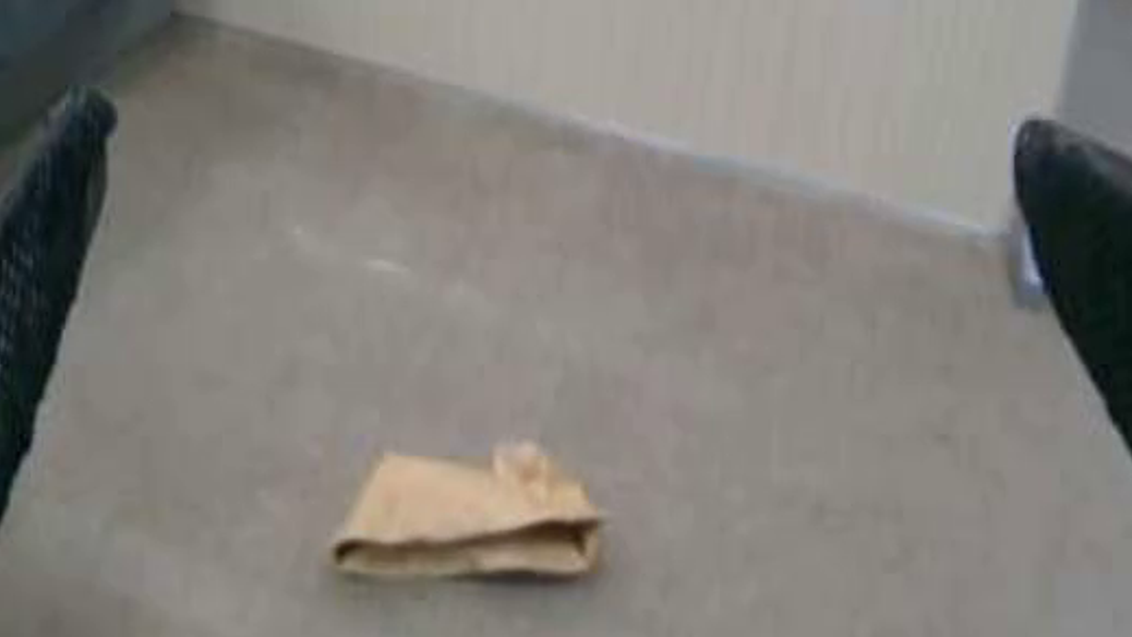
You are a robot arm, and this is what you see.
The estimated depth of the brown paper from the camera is 820 millimetres.
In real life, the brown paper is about 187 millimetres long.
